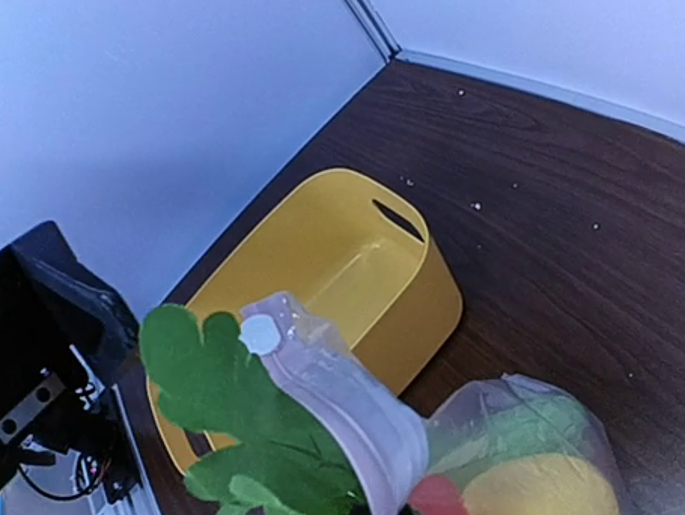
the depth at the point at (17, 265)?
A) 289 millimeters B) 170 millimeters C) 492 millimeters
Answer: B)
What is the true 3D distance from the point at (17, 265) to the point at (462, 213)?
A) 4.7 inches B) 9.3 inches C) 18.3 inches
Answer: C)
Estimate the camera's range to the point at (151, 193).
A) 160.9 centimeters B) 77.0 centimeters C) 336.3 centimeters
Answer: B)
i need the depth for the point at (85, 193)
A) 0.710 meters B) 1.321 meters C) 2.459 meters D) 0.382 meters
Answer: A)
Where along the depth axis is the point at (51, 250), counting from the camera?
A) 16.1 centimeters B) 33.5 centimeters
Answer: A)
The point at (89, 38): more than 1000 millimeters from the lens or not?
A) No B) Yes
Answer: A)
